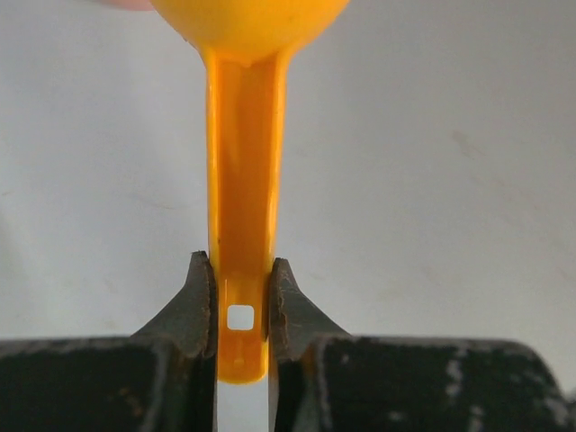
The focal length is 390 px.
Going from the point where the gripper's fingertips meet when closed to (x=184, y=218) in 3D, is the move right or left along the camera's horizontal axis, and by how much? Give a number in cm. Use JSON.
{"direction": "left", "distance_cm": 6.8}

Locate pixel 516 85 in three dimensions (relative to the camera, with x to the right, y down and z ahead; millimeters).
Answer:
(196, -112, 349)

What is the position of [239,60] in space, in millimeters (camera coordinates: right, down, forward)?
(-12, -38, 93)

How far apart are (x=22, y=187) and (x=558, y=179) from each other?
1.481 ft

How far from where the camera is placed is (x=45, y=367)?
0.031m

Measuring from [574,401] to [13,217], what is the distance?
20.46 inches

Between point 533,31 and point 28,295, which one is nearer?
point 28,295

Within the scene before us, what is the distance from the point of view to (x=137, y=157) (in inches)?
11.53

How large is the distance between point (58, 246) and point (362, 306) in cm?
25.3

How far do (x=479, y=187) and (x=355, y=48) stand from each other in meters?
0.160

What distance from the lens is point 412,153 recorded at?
1.102 ft

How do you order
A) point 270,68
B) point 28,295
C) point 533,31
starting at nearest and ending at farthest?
1. point 270,68
2. point 28,295
3. point 533,31

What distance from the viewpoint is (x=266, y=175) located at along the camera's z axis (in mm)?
106

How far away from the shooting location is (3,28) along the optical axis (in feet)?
0.876

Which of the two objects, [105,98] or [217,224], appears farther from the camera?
[105,98]

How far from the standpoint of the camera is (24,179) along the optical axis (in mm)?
278

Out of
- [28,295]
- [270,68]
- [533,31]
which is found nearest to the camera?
[270,68]

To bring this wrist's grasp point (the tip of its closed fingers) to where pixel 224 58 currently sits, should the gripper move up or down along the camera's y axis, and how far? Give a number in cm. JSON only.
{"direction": "up", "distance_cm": 5.6}

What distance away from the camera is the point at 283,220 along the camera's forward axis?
1.047ft

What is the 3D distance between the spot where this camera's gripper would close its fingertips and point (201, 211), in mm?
168

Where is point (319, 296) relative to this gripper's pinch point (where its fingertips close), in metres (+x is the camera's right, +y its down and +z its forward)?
(0.041, 0.050, 0.181)

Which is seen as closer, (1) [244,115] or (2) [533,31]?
(1) [244,115]

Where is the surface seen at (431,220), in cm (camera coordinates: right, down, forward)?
(12.3, 0.4, 34.4)

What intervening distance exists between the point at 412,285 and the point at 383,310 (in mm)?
33

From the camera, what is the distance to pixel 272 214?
0.366ft

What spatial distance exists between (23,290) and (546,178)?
0.451m

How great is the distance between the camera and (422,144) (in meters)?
0.337
